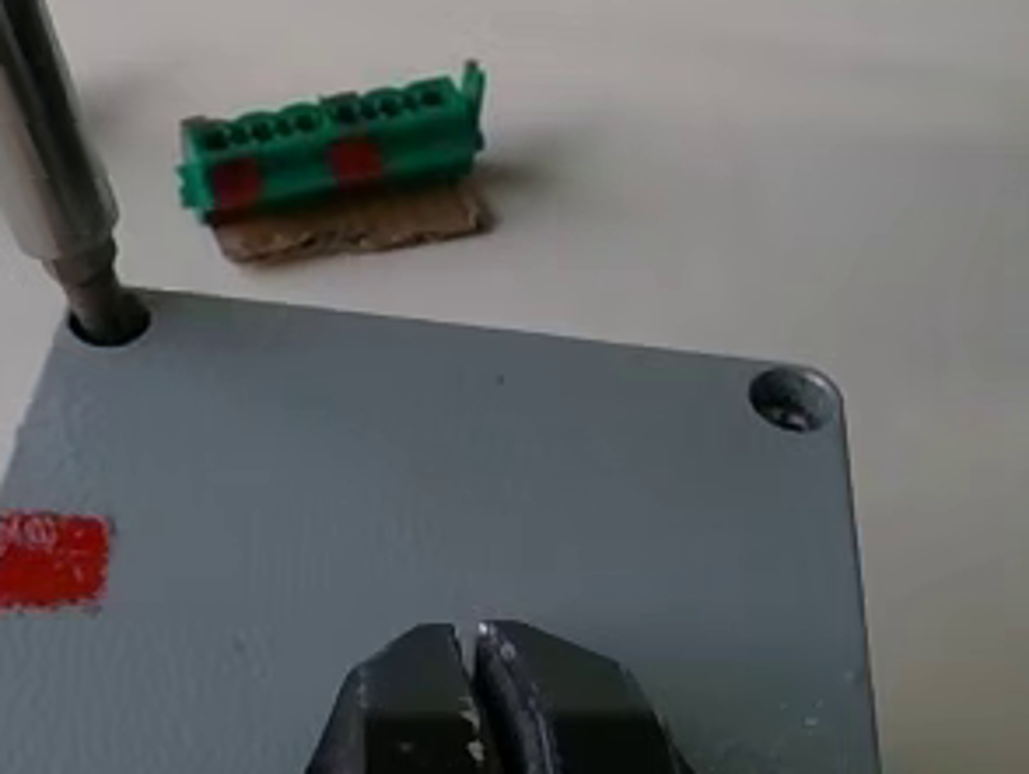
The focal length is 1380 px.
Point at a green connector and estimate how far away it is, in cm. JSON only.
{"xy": [390, 134], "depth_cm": 20.6}
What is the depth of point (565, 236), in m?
0.21
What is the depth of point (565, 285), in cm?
20.6
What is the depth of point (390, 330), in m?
0.13
